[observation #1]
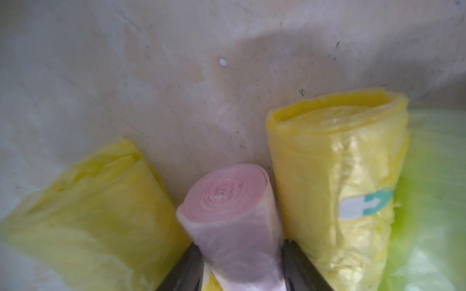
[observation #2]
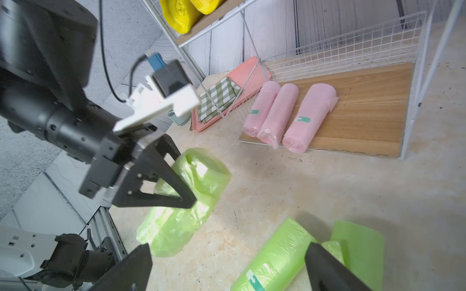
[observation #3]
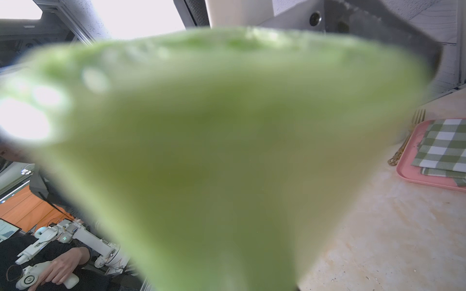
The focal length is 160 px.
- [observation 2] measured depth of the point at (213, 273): 28.6 centimetres
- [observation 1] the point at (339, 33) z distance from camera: 7.9 centimetres
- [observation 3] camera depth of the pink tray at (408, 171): 41.1 centimetres
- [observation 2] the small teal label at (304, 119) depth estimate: 28.4 centimetres
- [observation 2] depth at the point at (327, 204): 24.8 centimetres
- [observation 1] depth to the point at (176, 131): 9.3 centimetres
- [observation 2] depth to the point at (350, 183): 24.6 centimetres
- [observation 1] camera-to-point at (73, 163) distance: 9.6 centimetres
